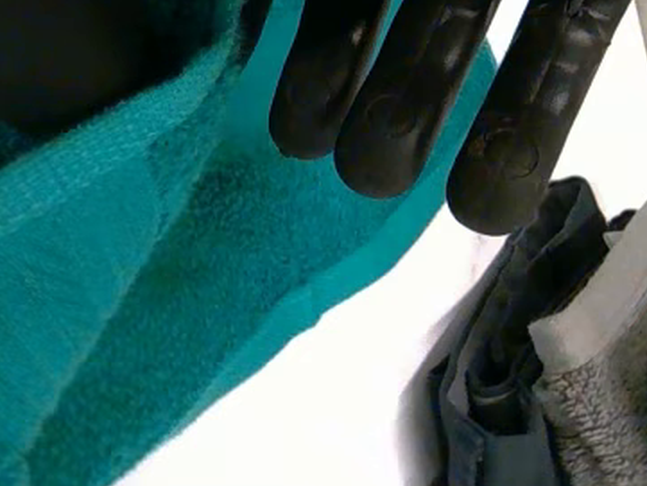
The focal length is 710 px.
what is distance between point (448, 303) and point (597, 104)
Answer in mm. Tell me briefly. My estimate is 265 millimeters.
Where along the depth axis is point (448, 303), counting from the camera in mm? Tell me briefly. It's roughly 314 millimeters from the lens.
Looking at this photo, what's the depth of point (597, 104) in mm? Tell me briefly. Somewhere near 504 millimeters.
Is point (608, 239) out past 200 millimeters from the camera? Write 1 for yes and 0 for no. 1
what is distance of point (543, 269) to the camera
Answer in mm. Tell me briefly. That's 329 millimeters.
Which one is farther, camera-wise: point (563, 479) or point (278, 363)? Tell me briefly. Point (563, 479) is further.
